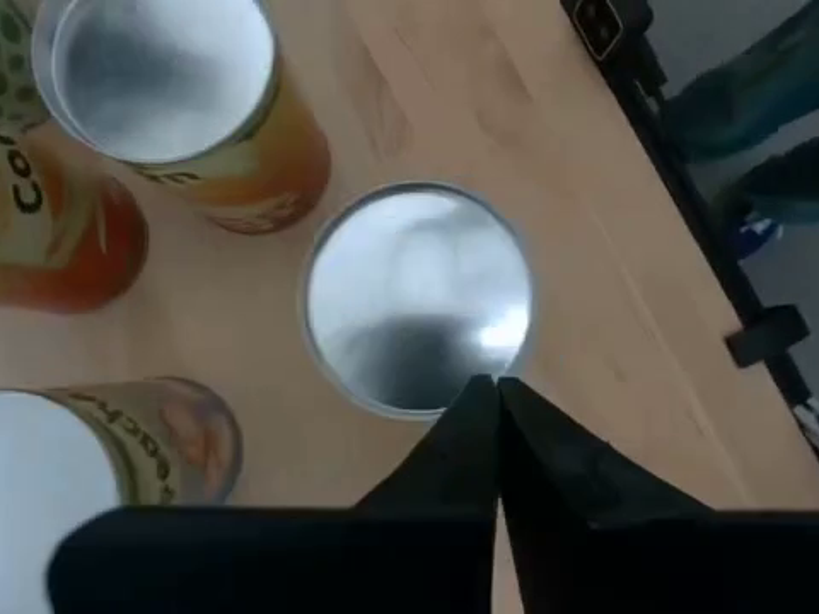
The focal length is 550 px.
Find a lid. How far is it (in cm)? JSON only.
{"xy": [152, 67], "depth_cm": 16.5}
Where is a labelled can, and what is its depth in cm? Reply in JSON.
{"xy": [24, 229], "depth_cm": 17.9}
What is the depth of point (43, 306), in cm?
21.8
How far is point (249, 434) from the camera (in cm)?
24.5
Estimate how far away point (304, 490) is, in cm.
24.3
